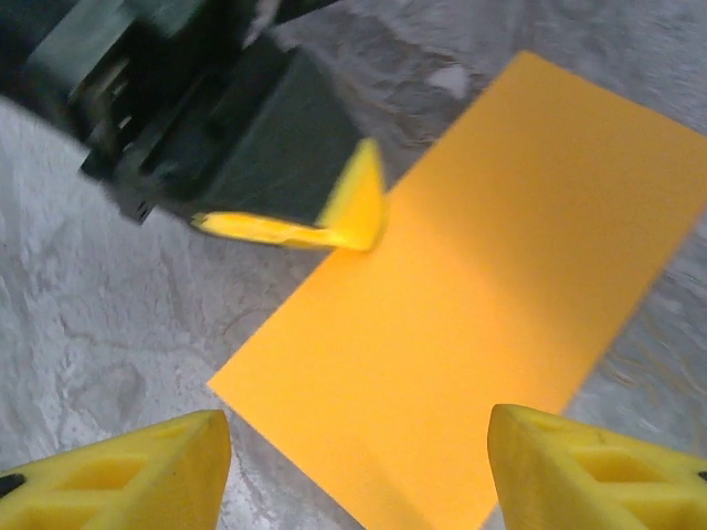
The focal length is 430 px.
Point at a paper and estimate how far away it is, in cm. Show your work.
Location: (475, 286)
Edges: (388, 201), (585, 377)
Size in pixels = √((585 − 388)² + (377 − 201)²) = 264 px
Actual size ≈ 9.6 cm
Distance from the camera = focal length × actual size / size in pixels = 430 × 9.6 / 264 = 15.6 cm
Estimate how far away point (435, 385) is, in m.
0.15
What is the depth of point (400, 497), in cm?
14.1
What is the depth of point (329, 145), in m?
0.13
